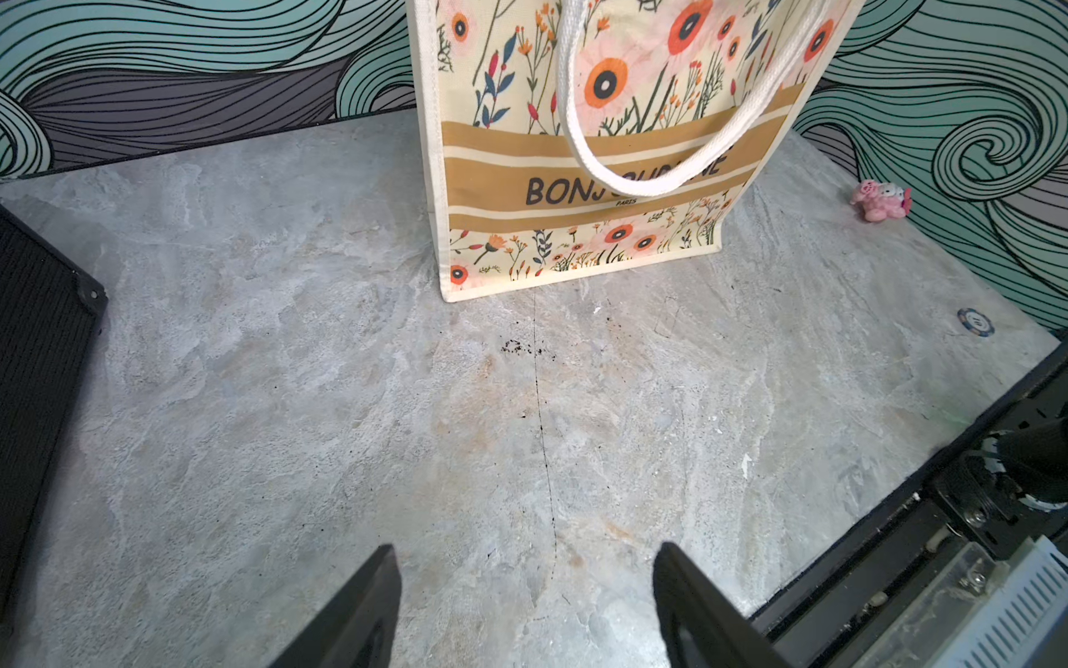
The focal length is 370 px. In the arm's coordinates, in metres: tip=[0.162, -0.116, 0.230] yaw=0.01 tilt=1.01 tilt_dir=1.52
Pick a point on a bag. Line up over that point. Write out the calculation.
Bag: at (606, 117)
Where the gripper would land: (497, 572)
Gap right in the image ≈ 0.061 m
Gap up in the image ≈ 0.257 m
Image right, in the arm's axes = (cos(yaw), sin(yaw)) = (cos(0.01), sin(0.01)) = (1.000, 0.010)
Image up, in the arm's axes = (-sin(yaw), cos(yaw)) = (-0.010, 1.000)
Move = gap right × image right + gap up × image up = 0.061 × (1.000, 0.010) + 0.257 × (-0.010, 1.000) = (0.058, 0.258) m
New position = tip + move = (0.162, -0.116) + (0.058, 0.258) = (0.220, 0.142) m
Distance to move = √(0.058² + 0.258²) = 0.264 m
Lined up before moving (within 0.02 m)? 0.264 ≥ 0.02, so no
